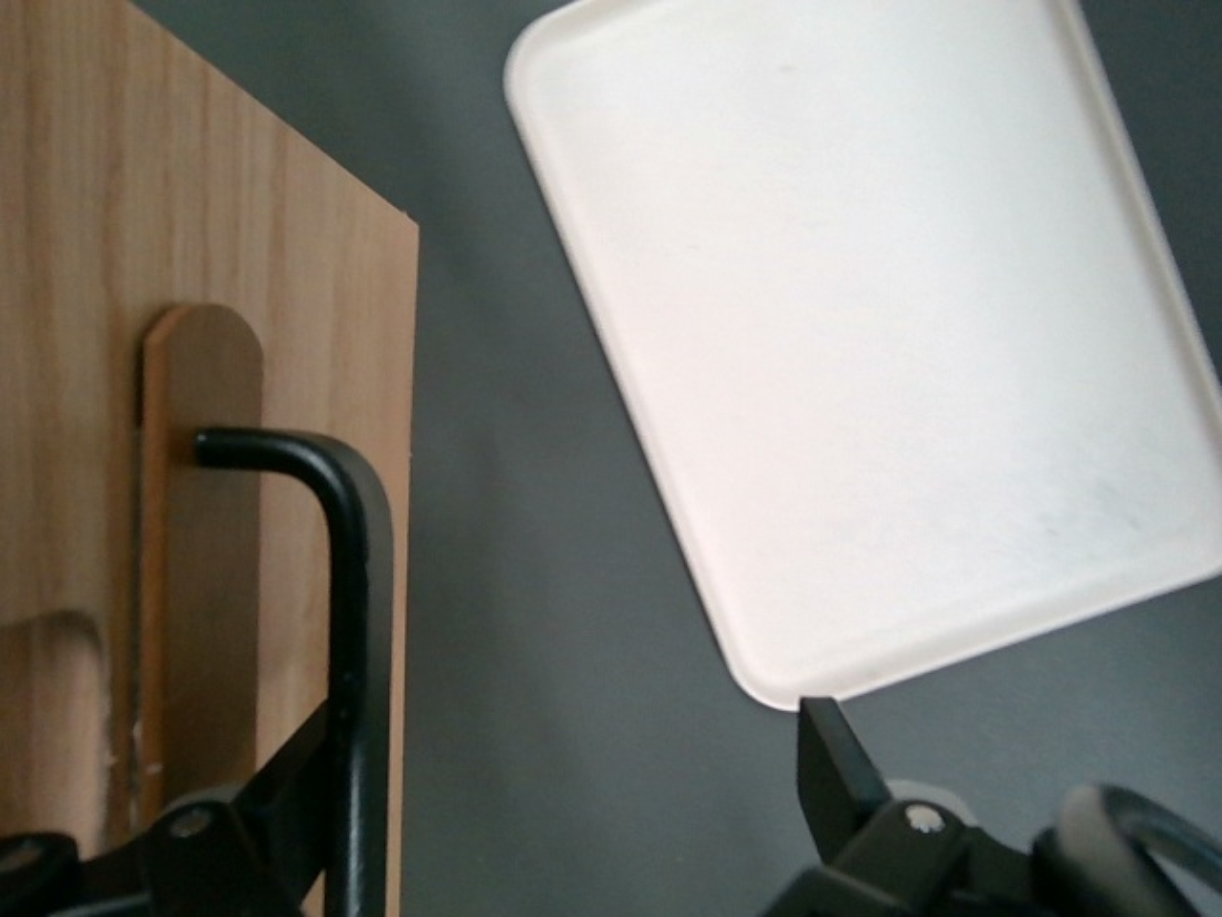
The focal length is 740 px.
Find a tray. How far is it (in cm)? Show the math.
Location: (860, 224)
Endpoints: (624, 389), (1146, 195)
Apparent size = √((1146 - 624)² + (389 - 195)²) = 557 px
Real size ≈ 27.3 cm
Distance = focal length × real size / apparent size = 740 × 27.3 / 557 = 36.3 cm
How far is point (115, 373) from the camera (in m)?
0.12
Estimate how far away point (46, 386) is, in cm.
11.3
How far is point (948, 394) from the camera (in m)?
0.37
